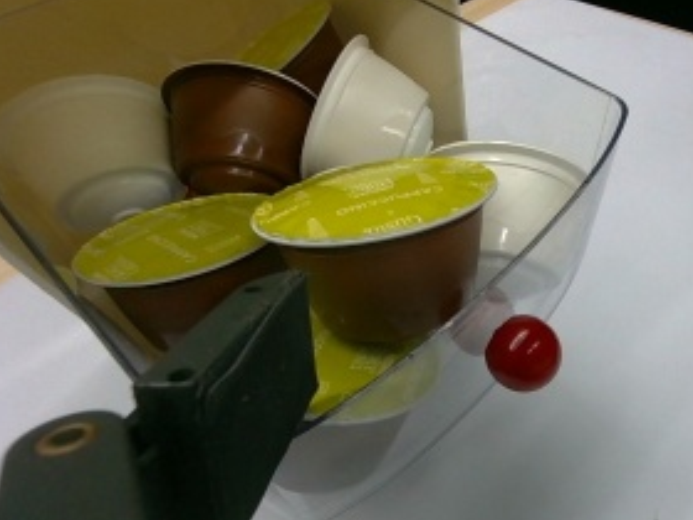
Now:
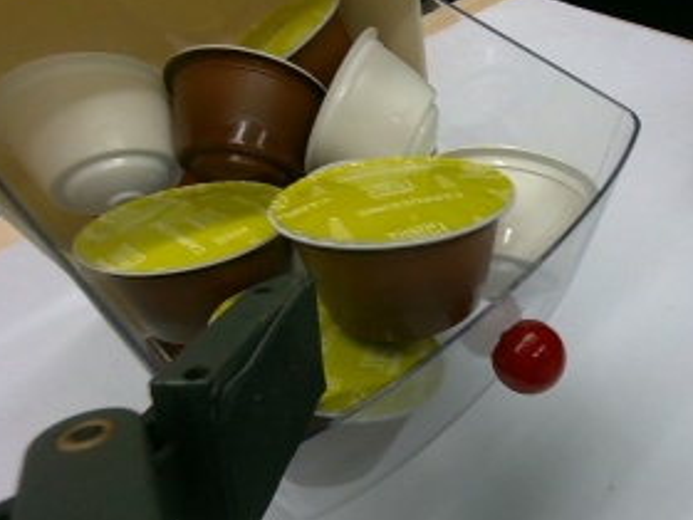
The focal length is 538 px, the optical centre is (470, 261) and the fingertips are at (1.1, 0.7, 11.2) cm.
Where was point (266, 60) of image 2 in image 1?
[257, 73]
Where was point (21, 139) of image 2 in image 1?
[26, 162]
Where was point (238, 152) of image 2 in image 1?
[237, 164]
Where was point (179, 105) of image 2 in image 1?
[176, 122]
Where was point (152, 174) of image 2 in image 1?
[152, 190]
